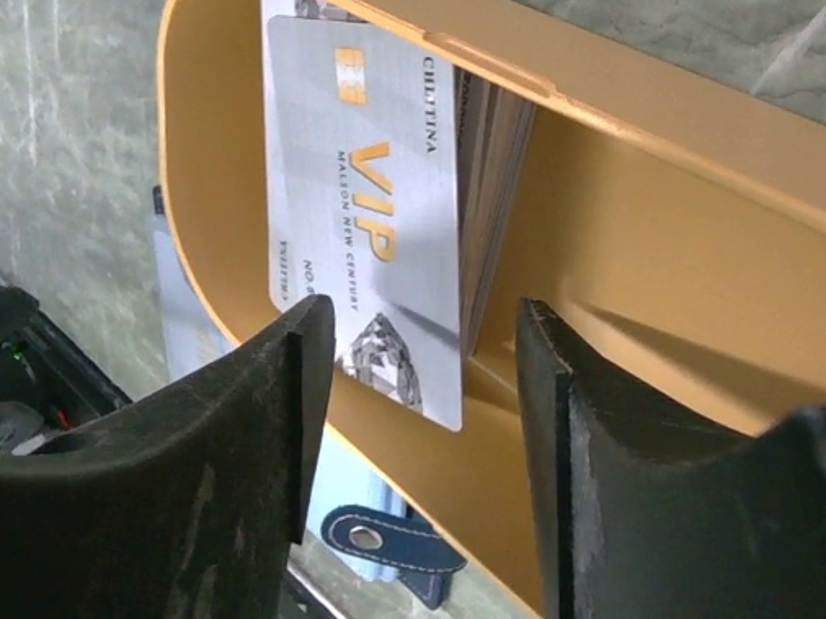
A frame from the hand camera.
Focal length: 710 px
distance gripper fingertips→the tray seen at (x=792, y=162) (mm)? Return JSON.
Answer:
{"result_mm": 79}
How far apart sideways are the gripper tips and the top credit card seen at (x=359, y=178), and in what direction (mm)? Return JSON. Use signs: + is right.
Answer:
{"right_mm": -14}
